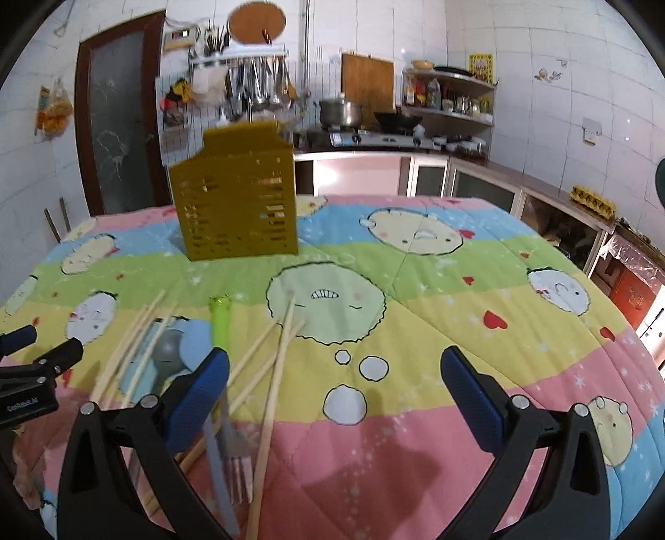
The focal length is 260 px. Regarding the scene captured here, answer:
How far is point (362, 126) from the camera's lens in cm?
143.5

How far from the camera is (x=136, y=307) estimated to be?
0.727ft

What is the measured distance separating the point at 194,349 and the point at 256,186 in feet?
0.61

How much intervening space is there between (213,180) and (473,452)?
1.133 ft

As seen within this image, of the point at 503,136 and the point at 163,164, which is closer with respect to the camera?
the point at 163,164

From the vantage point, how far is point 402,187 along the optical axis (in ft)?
4.73

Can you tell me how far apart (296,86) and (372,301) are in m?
1.62

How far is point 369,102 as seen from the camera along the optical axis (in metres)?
1.55

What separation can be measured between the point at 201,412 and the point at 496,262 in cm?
34.3

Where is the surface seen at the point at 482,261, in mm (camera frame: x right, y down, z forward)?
(191, -15, 289)

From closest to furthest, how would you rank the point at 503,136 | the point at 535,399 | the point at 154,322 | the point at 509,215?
the point at 535,399, the point at 154,322, the point at 509,215, the point at 503,136

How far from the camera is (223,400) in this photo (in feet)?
0.48

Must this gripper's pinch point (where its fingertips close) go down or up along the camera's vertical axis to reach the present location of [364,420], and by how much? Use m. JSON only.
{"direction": "down", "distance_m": 0.058}

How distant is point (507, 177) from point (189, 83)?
180.0 cm

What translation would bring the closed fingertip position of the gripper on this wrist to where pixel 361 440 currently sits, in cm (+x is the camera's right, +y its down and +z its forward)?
(1.6, 6.6, 0.2)

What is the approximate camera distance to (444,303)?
0.23 metres

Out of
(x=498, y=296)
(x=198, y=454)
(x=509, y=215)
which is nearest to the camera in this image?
(x=198, y=454)

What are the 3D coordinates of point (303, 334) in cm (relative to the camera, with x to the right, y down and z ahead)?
(-2.5, 5.1, 20.8)

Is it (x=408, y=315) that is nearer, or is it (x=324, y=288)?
(x=408, y=315)

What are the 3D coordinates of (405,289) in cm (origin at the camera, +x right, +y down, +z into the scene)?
(7.3, 1.7, 25.5)

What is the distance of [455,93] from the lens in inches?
58.43

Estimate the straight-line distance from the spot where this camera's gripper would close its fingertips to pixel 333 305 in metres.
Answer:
0.11

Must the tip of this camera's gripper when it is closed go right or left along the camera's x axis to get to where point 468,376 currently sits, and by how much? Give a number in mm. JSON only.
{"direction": "right", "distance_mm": 50}

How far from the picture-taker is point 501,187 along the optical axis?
1.14 m

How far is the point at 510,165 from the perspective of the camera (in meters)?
1.47

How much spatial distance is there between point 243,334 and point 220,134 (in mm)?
264

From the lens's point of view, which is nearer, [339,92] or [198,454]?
[198,454]
